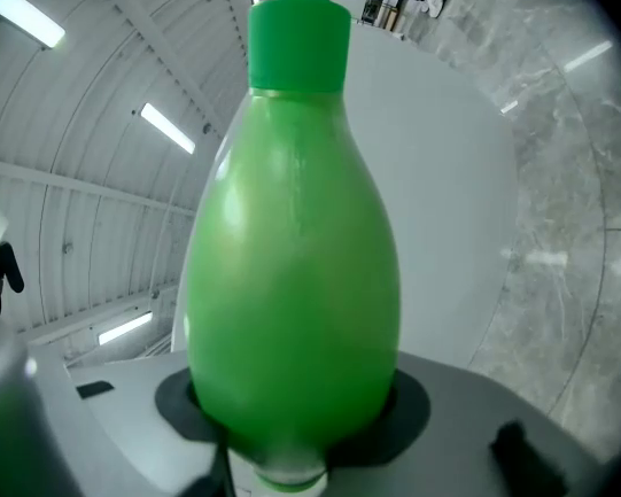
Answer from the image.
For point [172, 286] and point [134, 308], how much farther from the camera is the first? 89 cm
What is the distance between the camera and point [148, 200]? 189 cm
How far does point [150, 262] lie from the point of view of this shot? 244 cm
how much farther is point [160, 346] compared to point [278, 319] 258 cm
